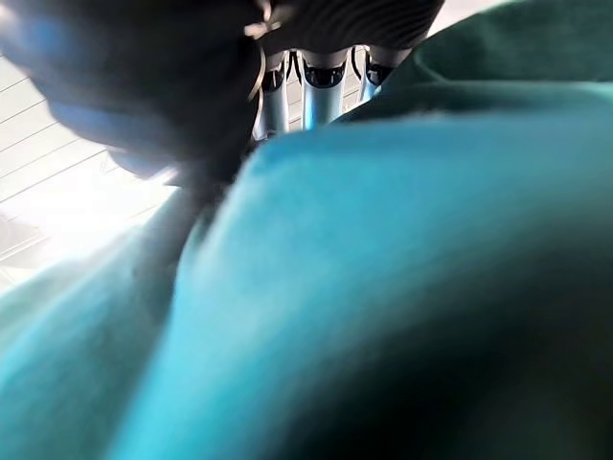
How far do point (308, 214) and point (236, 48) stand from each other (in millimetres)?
35

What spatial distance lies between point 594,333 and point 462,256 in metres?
0.02

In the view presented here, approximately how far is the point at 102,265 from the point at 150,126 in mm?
31

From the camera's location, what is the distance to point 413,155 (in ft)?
0.18

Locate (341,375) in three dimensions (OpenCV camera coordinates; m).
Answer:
(0.007, 0.018, 0.042)

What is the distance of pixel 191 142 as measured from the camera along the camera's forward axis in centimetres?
6.8

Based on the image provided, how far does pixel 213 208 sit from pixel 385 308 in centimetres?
4.1

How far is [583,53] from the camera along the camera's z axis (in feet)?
0.26

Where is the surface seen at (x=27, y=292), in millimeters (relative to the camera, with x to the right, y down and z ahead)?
(-55, 10, 63)

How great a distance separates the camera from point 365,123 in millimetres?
66

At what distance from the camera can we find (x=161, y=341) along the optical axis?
0.05 m

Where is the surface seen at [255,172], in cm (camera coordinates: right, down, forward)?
(-0.8, -1.5, 6.2)

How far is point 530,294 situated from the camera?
0.04m

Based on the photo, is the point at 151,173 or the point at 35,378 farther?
the point at 151,173

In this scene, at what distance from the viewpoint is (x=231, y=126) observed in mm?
70

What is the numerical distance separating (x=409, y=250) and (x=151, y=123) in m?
0.06

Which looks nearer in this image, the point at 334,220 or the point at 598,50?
the point at 334,220

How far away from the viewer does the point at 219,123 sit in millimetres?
67

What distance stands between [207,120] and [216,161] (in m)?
0.01

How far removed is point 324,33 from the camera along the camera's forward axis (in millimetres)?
72
